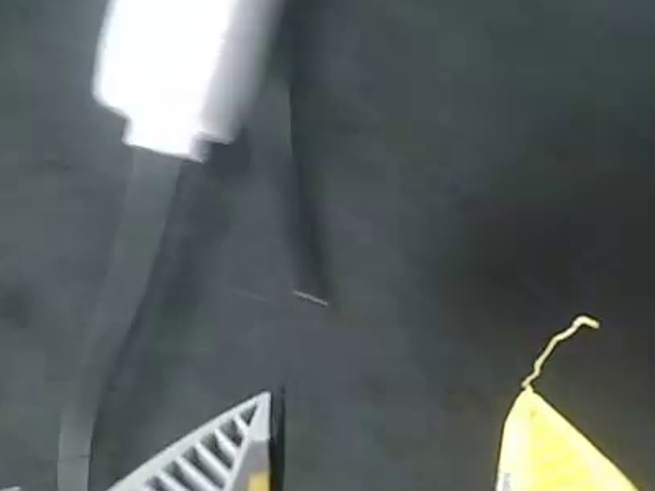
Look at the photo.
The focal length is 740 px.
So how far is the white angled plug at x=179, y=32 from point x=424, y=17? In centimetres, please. 6 centimetres or so.
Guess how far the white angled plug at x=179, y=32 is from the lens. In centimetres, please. 18 centimetres or so.
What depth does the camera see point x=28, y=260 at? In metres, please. Roughly 0.20 metres from the viewpoint.
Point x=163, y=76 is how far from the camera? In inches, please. It's about 7 inches away.
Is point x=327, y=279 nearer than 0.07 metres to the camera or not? no
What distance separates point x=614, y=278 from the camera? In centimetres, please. About 17 centimetres.
